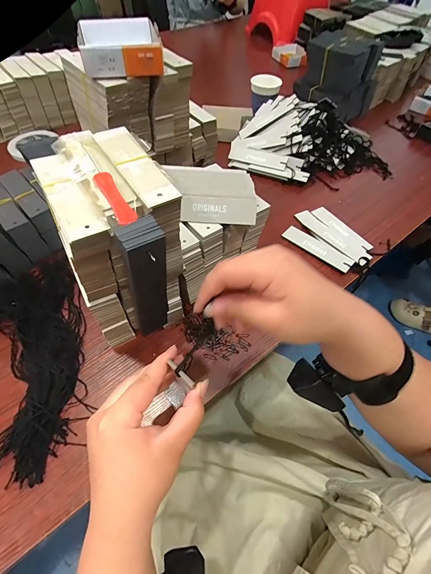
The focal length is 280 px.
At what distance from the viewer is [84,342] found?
0.386 meters

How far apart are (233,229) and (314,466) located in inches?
14.11

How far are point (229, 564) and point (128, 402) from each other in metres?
0.290

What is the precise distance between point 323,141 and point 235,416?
23.80 inches

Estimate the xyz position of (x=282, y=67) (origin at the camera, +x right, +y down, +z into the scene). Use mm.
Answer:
(236, -779, 1007)

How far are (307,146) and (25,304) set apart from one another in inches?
23.50

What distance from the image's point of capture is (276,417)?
1.611 ft

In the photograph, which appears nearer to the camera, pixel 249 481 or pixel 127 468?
pixel 127 468

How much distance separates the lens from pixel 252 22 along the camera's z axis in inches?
45.75

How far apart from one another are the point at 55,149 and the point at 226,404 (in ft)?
1.609

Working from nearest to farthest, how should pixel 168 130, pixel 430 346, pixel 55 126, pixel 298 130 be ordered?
pixel 168 130 < pixel 298 130 < pixel 55 126 < pixel 430 346

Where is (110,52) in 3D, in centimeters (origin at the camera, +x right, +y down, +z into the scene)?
(-12.5, -28.0, 33.9)

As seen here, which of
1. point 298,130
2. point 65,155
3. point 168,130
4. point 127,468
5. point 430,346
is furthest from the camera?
point 430,346

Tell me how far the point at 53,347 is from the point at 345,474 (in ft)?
1.374

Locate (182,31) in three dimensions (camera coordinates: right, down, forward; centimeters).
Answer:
(-16.1, -125.4, 139.0)

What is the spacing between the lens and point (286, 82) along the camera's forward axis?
1.029 meters

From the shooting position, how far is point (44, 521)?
0.911 ft

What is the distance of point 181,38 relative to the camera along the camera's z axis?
1.421 meters

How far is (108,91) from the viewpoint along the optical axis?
1.165 feet

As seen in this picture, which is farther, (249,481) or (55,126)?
(55,126)

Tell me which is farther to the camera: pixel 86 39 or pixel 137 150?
pixel 86 39

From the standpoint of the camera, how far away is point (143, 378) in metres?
0.232

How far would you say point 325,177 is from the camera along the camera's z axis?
0.622 m
